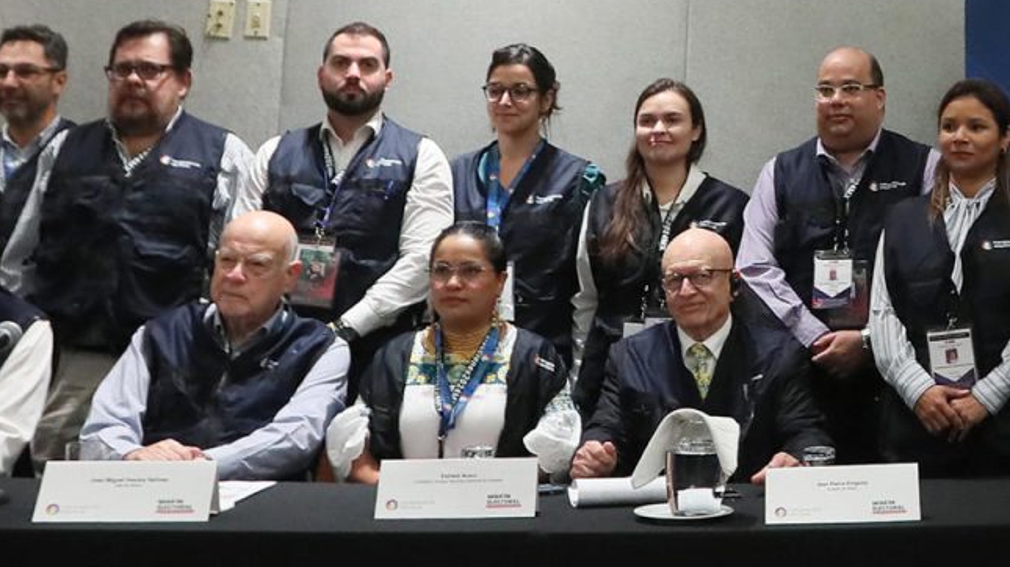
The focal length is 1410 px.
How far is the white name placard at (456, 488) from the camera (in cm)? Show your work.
Opposite edges: (376, 488), (538, 488)
Physical size ≈ 24.3 cm
Size in pixels = 538 - 376 = 162 px
Depth = focal length × physical size / size in pixels = 1410 × 24.3 / 162 = 211.5 cm
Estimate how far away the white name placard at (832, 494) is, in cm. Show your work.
Opposite edges: (764, 497), (919, 492)
Physical size ≈ 23.4 cm
Size in pixels = √((919 - 764)² + (497 - 492)²) = 155 px
Depth = focal length × physical size / size in pixels = 1410 × 23.4 / 155 = 212.9 cm
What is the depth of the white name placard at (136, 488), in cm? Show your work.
Opposite edges: (37, 491), (216, 491)
Physical size ≈ 26.0 cm
Size in pixels = 216 - 37 = 179 px
Depth = focal length × physical size / size in pixels = 1410 × 26.0 / 179 = 204.8 cm
